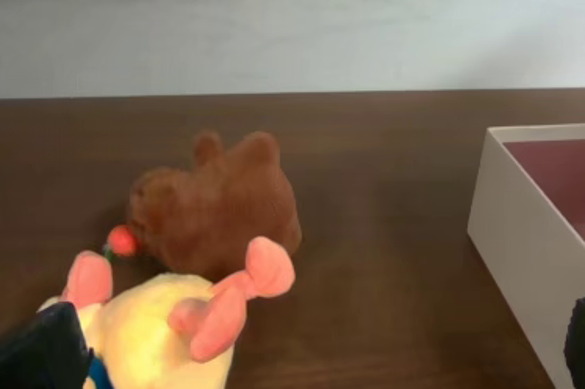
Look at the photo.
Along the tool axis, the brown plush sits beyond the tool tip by 8 in.
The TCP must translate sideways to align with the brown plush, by 3 in to the left.
